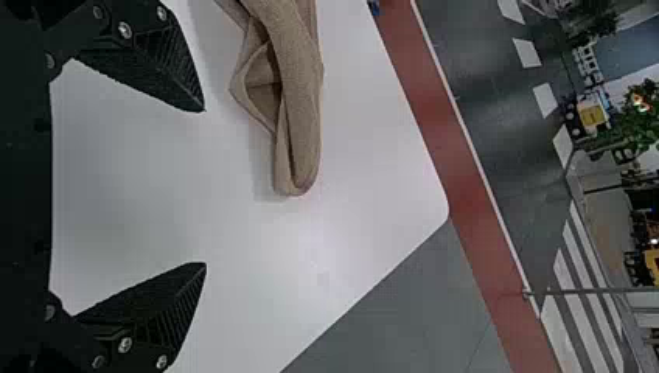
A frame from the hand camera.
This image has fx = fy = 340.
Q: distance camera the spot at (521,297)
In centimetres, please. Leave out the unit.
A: 286.2
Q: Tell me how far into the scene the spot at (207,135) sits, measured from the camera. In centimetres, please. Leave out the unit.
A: 30.5
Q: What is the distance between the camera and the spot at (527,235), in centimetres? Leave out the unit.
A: 342.7
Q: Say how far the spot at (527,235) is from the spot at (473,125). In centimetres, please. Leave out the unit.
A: 129.1
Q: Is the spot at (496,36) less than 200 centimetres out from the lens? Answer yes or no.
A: No.
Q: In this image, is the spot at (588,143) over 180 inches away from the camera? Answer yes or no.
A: Yes.
